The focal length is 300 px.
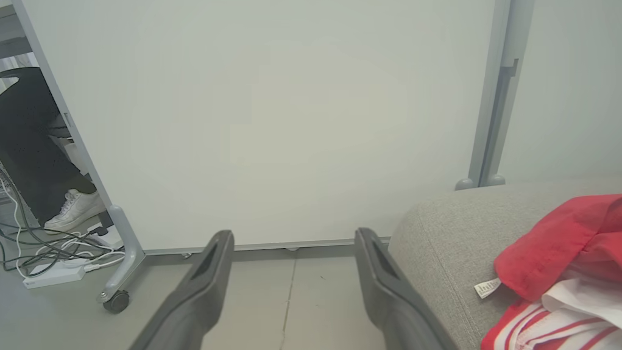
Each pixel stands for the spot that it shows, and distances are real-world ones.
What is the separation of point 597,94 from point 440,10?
1.348 ft

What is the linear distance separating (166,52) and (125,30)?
0.09 meters

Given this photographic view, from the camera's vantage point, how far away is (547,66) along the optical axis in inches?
26.74

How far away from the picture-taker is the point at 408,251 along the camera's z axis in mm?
440

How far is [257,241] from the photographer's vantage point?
0.88 m

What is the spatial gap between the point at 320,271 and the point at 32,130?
1.30 m

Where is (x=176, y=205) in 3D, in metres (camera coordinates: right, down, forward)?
(-0.386, 0.088, 0.827)

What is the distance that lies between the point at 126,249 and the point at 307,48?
77.8 cm

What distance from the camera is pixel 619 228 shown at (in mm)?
223

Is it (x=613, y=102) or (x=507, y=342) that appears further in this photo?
(x=613, y=102)

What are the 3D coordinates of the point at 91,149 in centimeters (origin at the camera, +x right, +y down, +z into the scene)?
(-58.2, -7.0, 76.0)

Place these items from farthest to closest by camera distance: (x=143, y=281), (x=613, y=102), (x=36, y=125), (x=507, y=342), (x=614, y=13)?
(x=36, y=125)
(x=143, y=281)
(x=613, y=102)
(x=614, y=13)
(x=507, y=342)

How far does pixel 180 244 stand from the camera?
884 mm

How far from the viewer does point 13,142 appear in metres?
1.09

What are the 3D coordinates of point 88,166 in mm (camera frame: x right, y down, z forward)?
(-611, -25, 780)

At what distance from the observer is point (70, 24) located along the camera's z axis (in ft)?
2.11

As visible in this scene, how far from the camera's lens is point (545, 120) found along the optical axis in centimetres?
72.6

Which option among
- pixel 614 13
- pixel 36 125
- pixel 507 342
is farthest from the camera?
pixel 36 125

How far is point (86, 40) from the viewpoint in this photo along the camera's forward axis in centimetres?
65.5

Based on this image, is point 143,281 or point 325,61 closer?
point 325,61

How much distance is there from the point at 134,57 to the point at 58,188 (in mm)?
977

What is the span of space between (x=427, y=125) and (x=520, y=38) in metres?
0.24

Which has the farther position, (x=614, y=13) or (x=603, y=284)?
(x=614, y=13)
